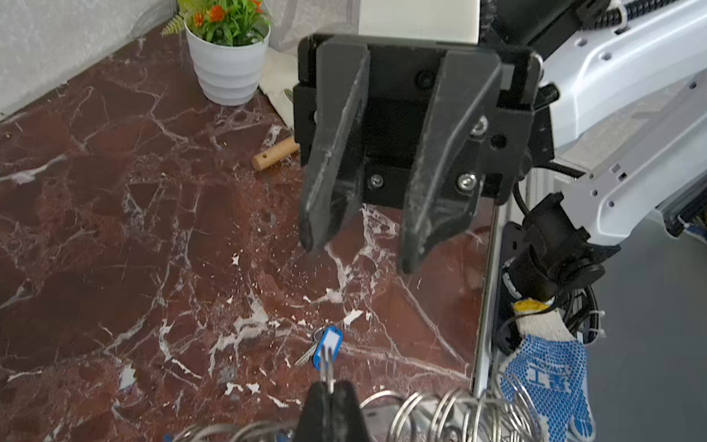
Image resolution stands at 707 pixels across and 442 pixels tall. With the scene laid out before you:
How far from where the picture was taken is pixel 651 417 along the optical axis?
0.49 metres

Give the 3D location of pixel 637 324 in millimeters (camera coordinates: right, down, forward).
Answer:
(389, 129, 568)

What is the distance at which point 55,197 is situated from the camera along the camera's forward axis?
18.38 inches

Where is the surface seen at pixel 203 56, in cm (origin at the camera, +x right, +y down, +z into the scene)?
(-22.8, -23.3, 55.2)

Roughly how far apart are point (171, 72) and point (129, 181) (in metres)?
0.24

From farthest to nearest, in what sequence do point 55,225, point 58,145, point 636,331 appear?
point 636,331 > point 58,145 > point 55,225

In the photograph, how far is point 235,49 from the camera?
537 millimetres

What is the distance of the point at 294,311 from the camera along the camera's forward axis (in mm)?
463

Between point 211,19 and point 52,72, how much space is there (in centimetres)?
30.1

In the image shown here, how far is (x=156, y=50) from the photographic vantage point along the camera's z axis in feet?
2.20

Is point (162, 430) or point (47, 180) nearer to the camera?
point (162, 430)

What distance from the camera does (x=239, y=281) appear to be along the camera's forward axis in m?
0.47

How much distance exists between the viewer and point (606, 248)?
42.5 cm

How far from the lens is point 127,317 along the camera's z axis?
16.26 inches

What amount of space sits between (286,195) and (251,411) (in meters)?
0.27

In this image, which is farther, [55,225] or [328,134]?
[55,225]
